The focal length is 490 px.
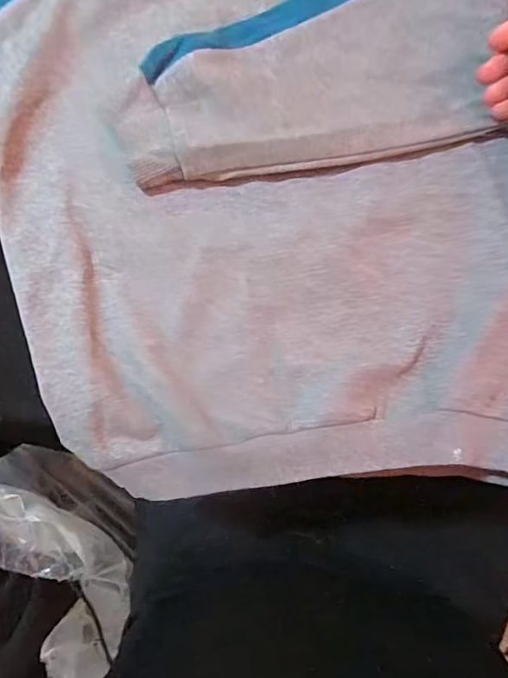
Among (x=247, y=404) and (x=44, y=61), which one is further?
(x=44, y=61)

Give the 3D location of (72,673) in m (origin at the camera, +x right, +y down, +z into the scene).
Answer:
(-0.216, 0.399, 0.520)

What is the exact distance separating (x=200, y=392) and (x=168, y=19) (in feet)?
0.964

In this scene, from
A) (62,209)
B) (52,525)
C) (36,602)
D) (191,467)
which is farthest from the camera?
(36,602)

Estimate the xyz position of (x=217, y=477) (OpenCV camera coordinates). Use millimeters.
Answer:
(-26, 102, 333)

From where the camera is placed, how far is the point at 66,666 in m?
0.519

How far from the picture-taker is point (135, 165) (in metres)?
0.378

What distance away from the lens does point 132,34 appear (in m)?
0.422

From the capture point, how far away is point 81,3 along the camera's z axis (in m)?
0.425

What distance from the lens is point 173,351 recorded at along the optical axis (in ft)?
1.182

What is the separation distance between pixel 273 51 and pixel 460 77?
0.451 ft

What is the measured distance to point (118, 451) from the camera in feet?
1.129

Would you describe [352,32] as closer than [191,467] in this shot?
No

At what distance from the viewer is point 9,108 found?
40.3cm

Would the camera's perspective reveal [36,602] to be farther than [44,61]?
Yes

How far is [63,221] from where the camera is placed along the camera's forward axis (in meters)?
0.384

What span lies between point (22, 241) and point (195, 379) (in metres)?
0.165

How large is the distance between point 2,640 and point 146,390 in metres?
0.459

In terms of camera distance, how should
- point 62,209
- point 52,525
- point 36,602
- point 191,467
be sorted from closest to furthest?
point 191,467
point 62,209
point 52,525
point 36,602

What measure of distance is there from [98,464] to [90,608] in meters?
0.312

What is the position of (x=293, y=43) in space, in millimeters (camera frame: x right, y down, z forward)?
(29, -213, 405)

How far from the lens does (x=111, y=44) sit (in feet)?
1.376

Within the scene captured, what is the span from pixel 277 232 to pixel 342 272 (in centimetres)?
5.5
